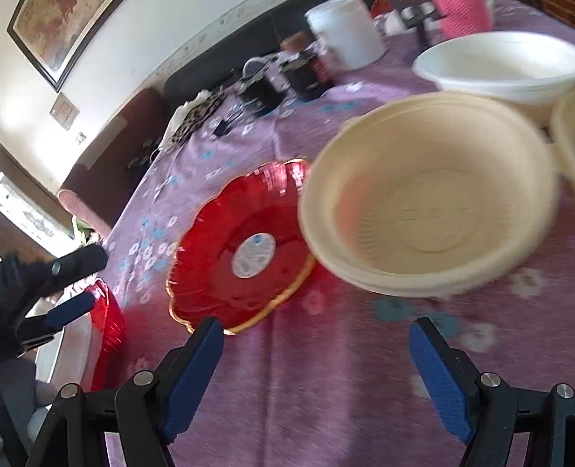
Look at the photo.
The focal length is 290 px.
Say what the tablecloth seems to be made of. Fabric, or a cloth-like material
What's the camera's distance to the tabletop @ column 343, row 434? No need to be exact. About 12 cm.
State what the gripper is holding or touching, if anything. The gripper doesn't appear to be holding anything; its black fingers look open.
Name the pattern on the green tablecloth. The cloth is purple, with a floral pattern.
